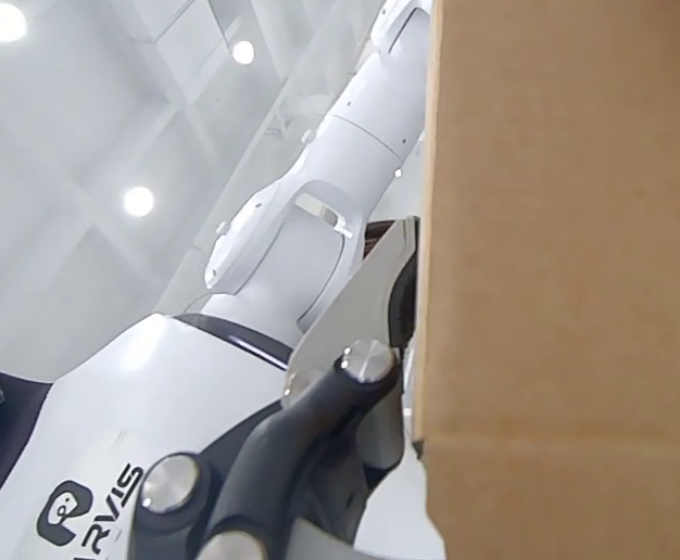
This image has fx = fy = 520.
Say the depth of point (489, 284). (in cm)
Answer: Around 6.3 cm.
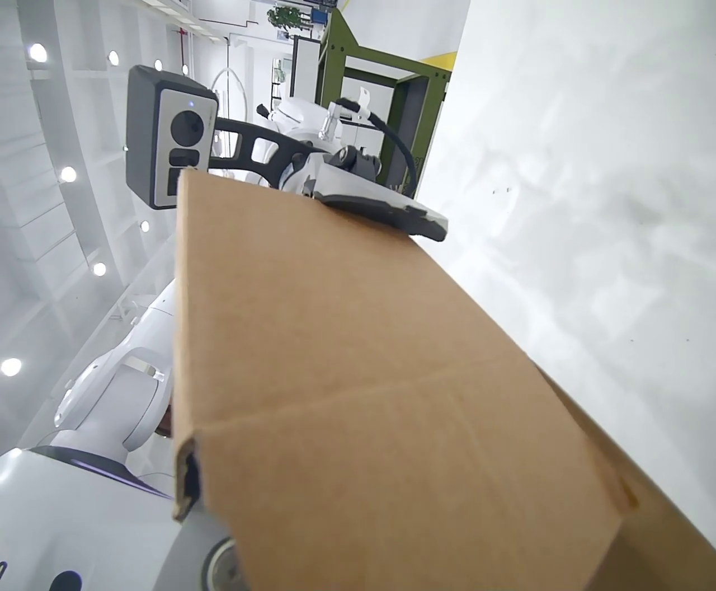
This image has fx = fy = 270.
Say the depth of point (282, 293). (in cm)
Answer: Around 5.7 cm.
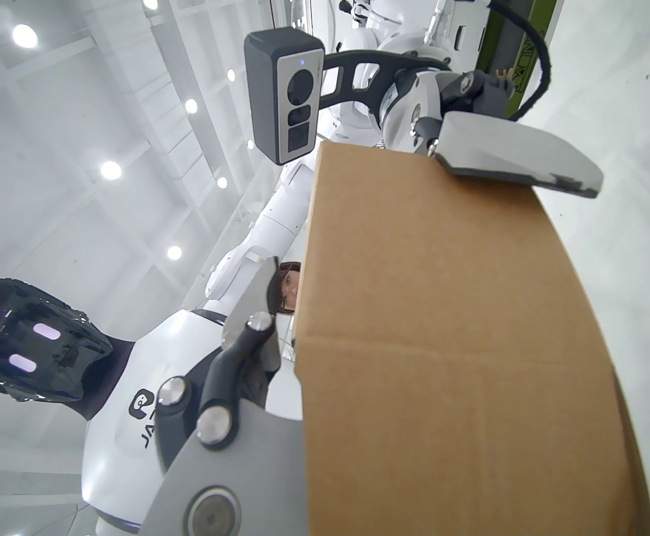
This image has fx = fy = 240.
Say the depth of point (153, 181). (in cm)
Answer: Around 368.5 cm.
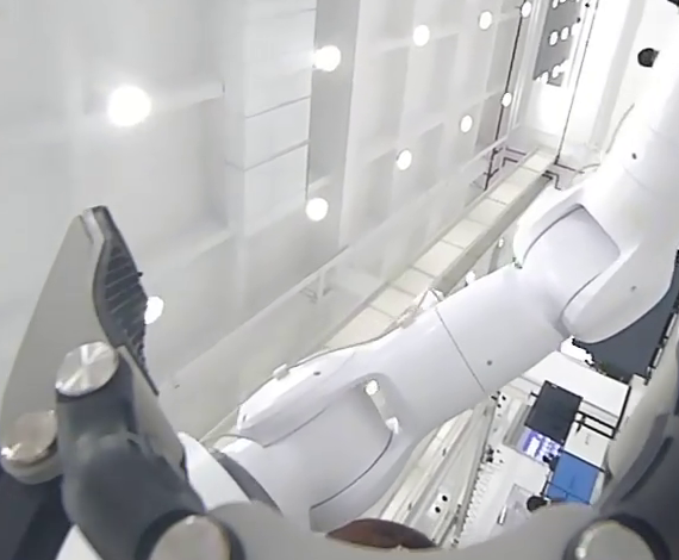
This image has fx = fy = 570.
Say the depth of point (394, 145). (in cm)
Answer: Around 563.6 cm.
